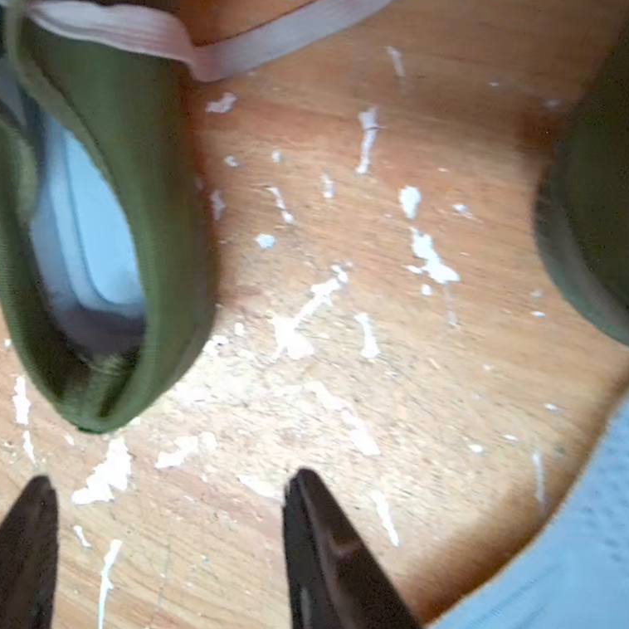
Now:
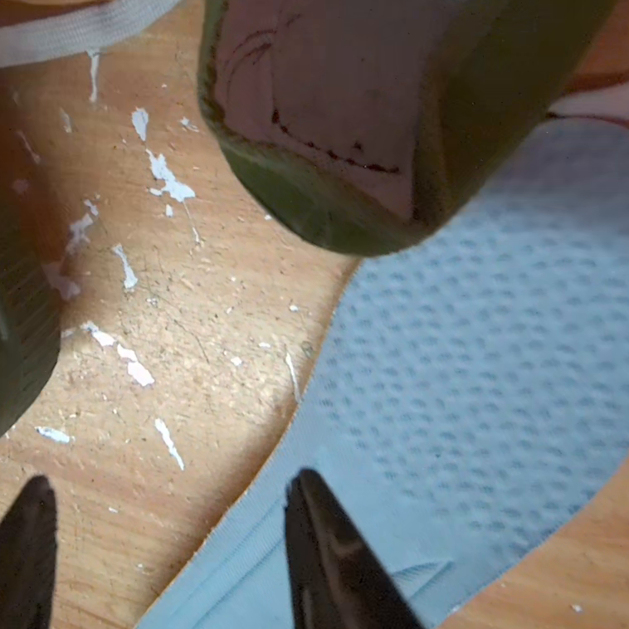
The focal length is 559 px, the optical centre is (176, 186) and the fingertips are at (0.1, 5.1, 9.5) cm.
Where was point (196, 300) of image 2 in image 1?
[441, 382]
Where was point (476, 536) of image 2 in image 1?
out of view
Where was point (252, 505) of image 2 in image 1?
[487, 598]
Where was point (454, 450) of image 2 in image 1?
out of view
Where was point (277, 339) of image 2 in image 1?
[526, 435]
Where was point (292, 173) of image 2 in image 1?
out of view
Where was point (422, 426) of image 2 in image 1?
out of view
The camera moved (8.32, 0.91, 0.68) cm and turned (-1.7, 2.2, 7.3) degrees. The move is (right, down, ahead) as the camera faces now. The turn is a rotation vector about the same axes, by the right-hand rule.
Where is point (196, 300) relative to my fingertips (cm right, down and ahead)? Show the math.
Same point in image 1: (441, 382)
Lens distortion: small
Without the rotation = (441, 382) rotated by (1.7, -2.2, -7.3) degrees = (434, 327)
Disparity in x = 434 − 196 = 238 px
Pixels from centre = 434 − 176 = 258 px
Depth = (focal length × move right − pixels from centre × move ahead) / disparity = (559 × 8.32 − 258 × 0.68) / 238 = (4650.88 − 175.44) / 238 = 4475.44 / 238 = 18.8 cm
Right of the camera ≈ 0.7 cm
Down from the camera ≈ 3.6 cm
Offset = (right, down, depth) − fingertips = (0.7, 3.6, 18.8) − (0.1, 5.1, 9.5) = (0.6, -1.5, 9.3) cm
Between the fingers? no
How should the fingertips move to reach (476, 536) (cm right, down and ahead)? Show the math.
Same point in image 1: out of view, so can't triangulate
Estimated depth ≈ 16.6 cm
Right of the camera ≈ 8.9 cm
Down from the camera ≈ 9.7 cm
Offset = (right, down, depth) − fingertips = (8.9, 9.7, 16.6) − (0.1, 5.1, 9.5) = (8.8, 4.6, 7.1) cm
Between the fingers? no
